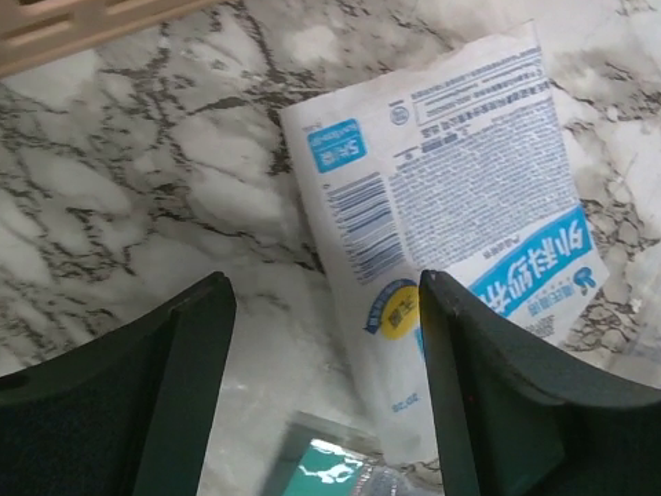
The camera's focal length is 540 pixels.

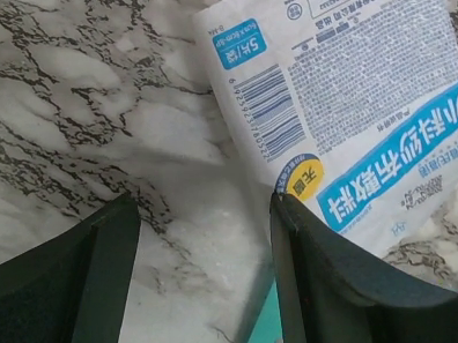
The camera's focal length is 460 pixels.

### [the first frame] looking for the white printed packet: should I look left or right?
right

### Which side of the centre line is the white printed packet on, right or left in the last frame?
right

